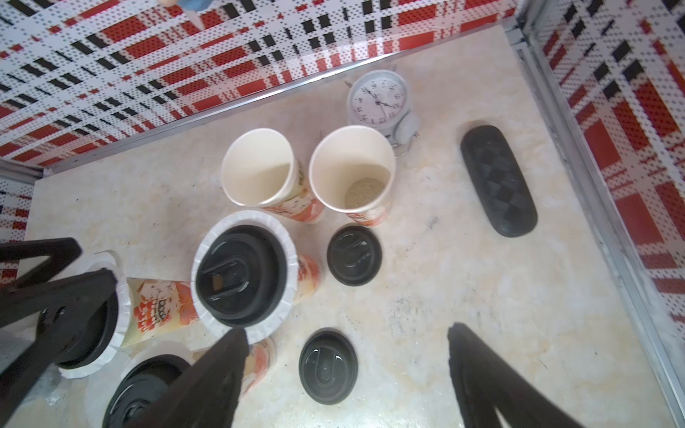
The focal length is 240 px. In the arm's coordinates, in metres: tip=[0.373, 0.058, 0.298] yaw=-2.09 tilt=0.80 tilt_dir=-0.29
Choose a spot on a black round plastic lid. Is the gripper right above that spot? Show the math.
Black round plastic lid: at (82, 352)
Going straight down, the gripper lands at: (389, 308)
Gap right in the picture ~ -0.307 m
Gap up in the picture ~ -0.037 m
Picture right, in the arm's axes = (cos(yaw), sin(yaw)) = (cos(-2.09), sin(-2.09)) = (-0.496, -0.868)
Picture up, in the arm's axes = (-sin(yaw), cos(yaw)) = (0.868, -0.496)
Move = gap right * picture right + gap up * picture up = -0.307 * (-0.496, -0.868) + (-0.037) * (0.868, -0.496) = (0.120, 0.285) m
Goal = tip + move = (0.373, 0.058) + (0.120, 0.285) = (0.493, 0.343) m
Length of the move = sqrt(0.120**2 + 0.285**2) = 0.309 m
Lined up (within 0.02 m)? 0.309 >= 0.02, so no
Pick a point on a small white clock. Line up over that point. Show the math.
Small white clock: at (379, 103)
Going straight down, the gripper lands at: (389, 308)
Gap right in the picture ~ 0.002 m
Gap up in the picture ~ 0.299 m
Picture right, in the arm's axes = (cos(yaw), sin(yaw)) = (cos(-2.09), sin(-2.09)) = (-0.496, -0.868)
Picture up, in the arm's axes = (-sin(yaw), cos(yaw)) = (0.868, -0.496)
Move = gap right * picture right + gap up * picture up = 0.002 * (-0.496, -0.868) + 0.299 * (0.868, -0.496) = (0.259, -0.150) m
Goal = tip + move = (0.373, 0.058) + (0.259, -0.150) = (0.632, -0.092) m
Length of the move = sqrt(0.259**2 + (-0.150)**2) = 0.299 m
Lined up before the move (within 0.02 m)? 0.299 >= 0.02, so no
